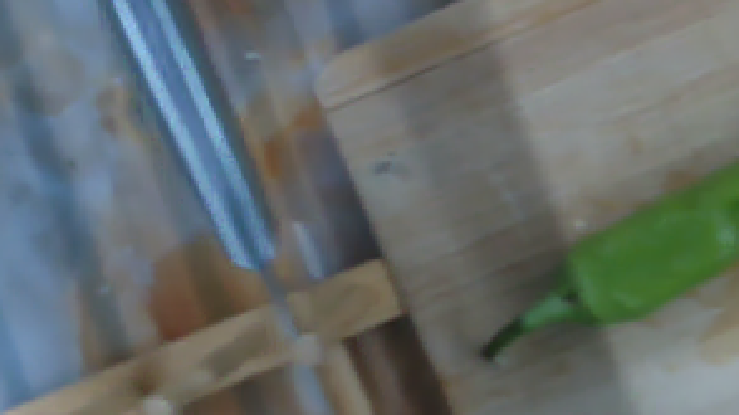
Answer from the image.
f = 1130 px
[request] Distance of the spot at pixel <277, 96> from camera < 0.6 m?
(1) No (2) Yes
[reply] (2) Yes
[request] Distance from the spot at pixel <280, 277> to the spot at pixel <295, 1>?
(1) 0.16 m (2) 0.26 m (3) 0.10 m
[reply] (3) 0.10 m
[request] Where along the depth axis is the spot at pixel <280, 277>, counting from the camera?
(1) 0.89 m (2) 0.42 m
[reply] (2) 0.42 m
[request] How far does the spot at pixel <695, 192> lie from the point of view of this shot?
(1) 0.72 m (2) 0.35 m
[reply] (2) 0.35 m
